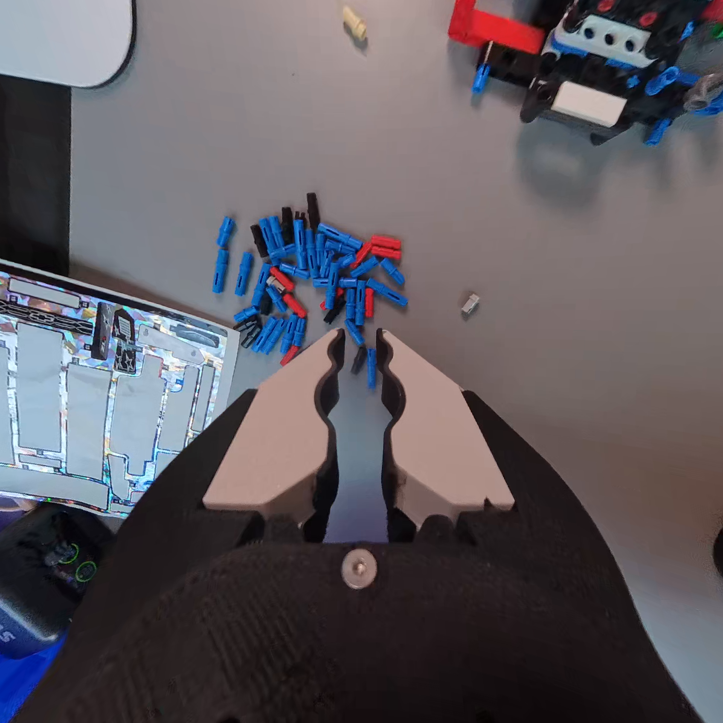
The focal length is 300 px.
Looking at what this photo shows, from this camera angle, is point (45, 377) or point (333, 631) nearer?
point (333, 631)

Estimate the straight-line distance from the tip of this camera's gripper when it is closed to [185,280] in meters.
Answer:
0.11

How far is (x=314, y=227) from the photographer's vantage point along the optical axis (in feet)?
0.51

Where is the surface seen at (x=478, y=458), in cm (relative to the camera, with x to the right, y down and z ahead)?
(2.8, 2.4, 7.4)

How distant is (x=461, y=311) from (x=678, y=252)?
106mm

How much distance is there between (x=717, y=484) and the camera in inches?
7.18

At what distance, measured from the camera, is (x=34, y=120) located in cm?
15.5

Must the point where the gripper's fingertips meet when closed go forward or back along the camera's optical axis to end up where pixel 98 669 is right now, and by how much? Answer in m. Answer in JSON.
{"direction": "back", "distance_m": 0.113}

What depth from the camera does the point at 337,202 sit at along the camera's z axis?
0.16 metres

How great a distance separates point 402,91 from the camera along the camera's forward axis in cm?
14.0

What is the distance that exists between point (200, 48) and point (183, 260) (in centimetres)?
9.7

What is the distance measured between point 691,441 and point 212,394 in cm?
28.7

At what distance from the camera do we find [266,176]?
0.15m

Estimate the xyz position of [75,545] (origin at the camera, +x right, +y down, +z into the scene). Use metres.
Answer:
(-0.199, 0.128, 0.211)

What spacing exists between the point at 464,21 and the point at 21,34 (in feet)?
0.66

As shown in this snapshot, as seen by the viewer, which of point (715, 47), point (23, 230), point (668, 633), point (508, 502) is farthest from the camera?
point (668, 633)

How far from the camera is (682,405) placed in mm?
171

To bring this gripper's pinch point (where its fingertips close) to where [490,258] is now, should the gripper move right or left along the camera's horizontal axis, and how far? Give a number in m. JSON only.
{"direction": "right", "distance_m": 0.067}

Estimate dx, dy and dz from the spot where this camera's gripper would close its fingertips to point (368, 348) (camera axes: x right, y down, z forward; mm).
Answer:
(4, 7, 21)

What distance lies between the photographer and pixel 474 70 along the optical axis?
0.445 ft

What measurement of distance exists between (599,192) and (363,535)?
244 mm

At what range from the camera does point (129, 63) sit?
0.14 meters

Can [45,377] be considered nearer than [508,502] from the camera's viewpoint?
No

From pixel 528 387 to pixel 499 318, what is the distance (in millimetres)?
45

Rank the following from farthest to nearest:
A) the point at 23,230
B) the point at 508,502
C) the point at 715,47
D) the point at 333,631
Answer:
the point at 23,230 → the point at 715,47 → the point at 508,502 → the point at 333,631

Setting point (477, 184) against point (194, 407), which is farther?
point (194, 407)

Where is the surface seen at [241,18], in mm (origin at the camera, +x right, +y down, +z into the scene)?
(-54, -154, 137)
